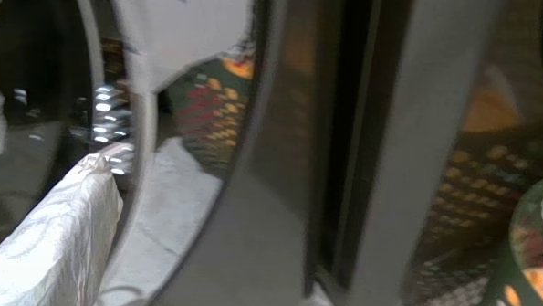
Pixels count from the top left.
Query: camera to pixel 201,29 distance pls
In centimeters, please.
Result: 24.7 cm
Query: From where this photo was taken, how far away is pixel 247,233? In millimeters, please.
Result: 378 mm
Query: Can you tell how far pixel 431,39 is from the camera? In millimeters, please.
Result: 357 mm
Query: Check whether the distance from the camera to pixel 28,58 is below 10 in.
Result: Yes
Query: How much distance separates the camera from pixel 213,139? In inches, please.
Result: 11.7 in
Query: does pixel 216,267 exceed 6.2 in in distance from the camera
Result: Yes
